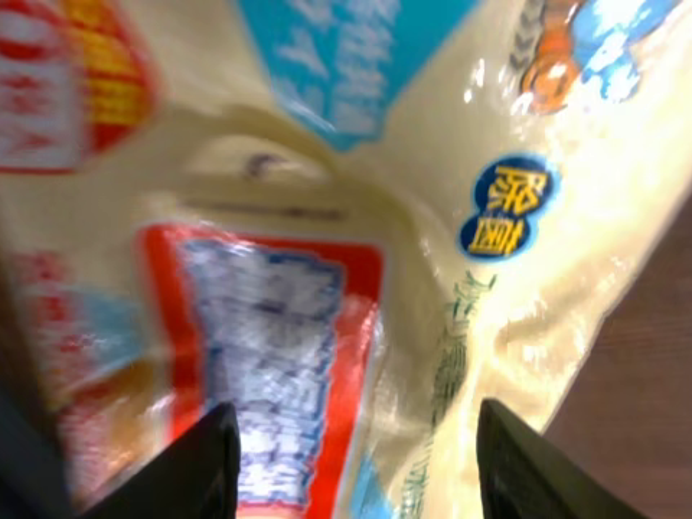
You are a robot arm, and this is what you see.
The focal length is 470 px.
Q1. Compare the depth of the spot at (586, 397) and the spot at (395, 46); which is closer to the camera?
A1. The spot at (395, 46)

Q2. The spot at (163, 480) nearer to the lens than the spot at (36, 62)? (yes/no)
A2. Yes

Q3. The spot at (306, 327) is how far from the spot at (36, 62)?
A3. Roughly 81 mm

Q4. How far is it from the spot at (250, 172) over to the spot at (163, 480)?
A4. Roughly 61 mm

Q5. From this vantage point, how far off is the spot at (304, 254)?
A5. Roughly 107 mm

